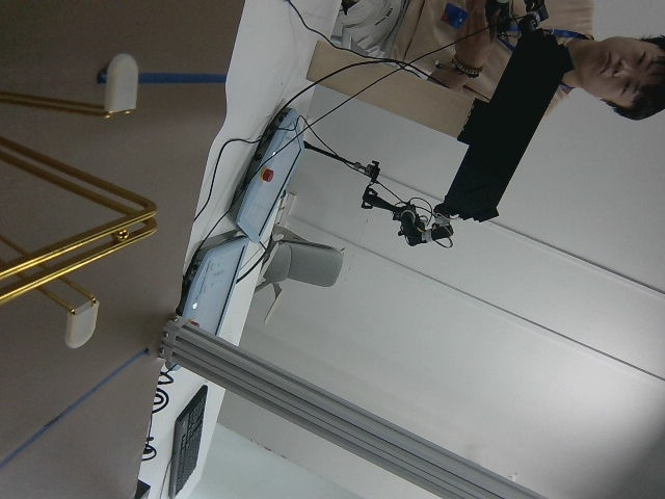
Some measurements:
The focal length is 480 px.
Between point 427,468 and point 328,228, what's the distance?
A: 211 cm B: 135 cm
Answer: A
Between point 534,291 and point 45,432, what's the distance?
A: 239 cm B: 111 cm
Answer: A
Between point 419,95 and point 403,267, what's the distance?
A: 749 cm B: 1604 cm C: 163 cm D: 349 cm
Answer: C
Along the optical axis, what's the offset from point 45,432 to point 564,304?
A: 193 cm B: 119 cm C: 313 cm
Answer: A
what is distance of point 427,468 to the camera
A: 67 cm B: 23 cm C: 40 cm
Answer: A
